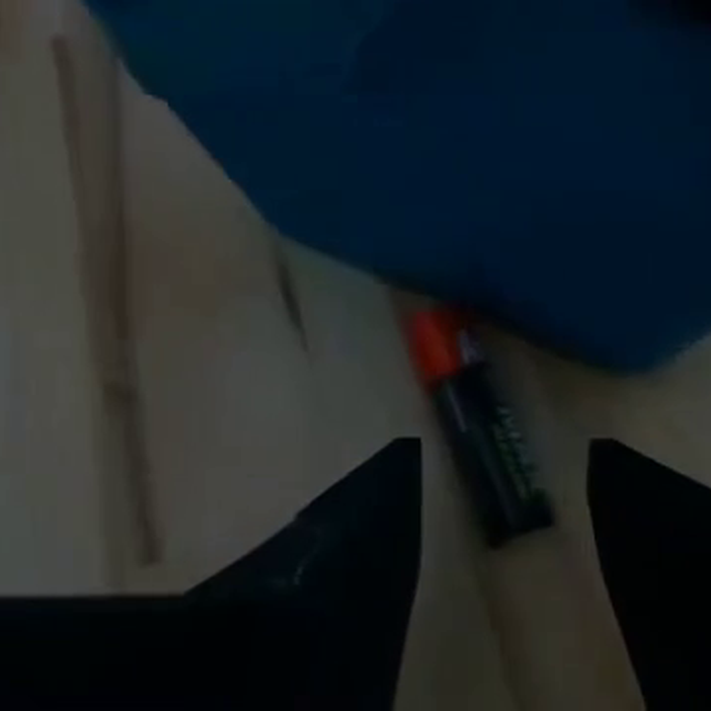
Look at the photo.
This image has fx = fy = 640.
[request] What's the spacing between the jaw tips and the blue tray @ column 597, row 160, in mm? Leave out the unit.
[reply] 52
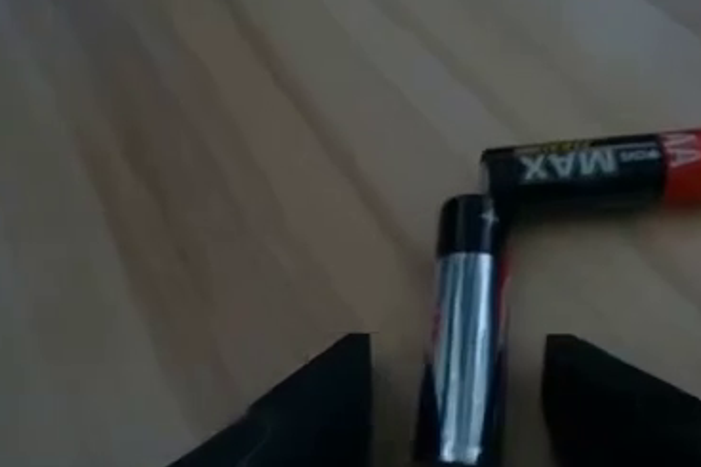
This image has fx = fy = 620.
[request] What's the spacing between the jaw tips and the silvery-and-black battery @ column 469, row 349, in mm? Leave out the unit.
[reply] 9
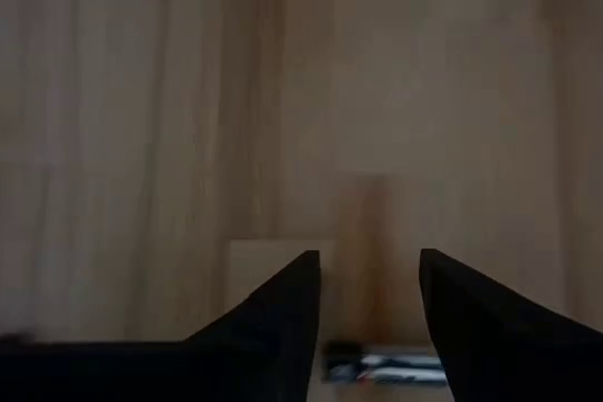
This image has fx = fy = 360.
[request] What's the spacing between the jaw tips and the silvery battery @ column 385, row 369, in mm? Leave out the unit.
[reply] 41
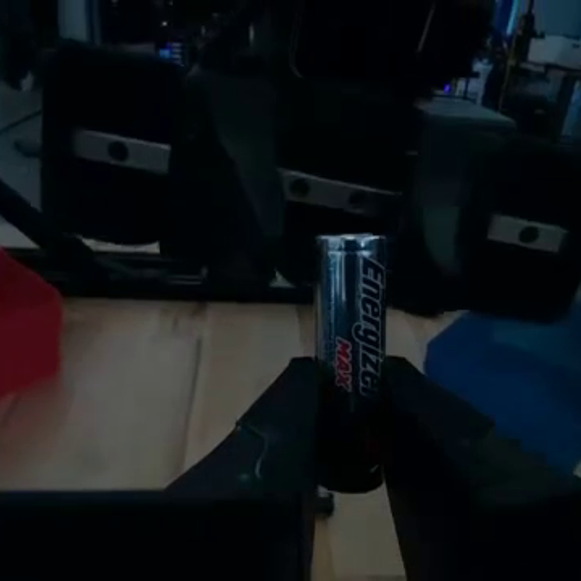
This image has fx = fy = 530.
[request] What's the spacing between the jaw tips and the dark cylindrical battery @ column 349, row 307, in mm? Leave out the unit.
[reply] 23
